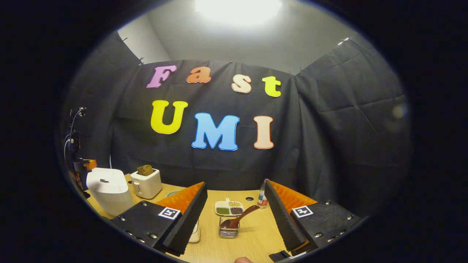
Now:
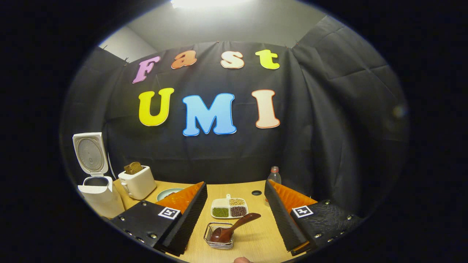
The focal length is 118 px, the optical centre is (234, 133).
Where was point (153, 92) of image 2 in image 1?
[167, 103]
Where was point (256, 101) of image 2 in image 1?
[256, 125]
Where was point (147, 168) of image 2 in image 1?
[157, 171]
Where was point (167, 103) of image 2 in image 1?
[180, 115]
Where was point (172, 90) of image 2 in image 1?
[185, 104]
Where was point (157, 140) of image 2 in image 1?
[165, 147]
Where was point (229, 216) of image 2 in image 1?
[229, 214]
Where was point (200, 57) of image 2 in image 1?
[214, 76]
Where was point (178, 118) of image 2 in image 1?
[188, 131]
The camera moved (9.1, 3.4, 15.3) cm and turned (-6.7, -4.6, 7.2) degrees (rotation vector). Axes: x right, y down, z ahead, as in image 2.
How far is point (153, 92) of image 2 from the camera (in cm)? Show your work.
Match in image 1: (167, 103)
Lens distortion: too large to triangulate
Depth ≈ 69.1 cm
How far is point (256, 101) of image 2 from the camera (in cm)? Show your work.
Match in image 1: (256, 125)
Lens distortion: too large to triangulate
Depth ≈ 76.1 cm
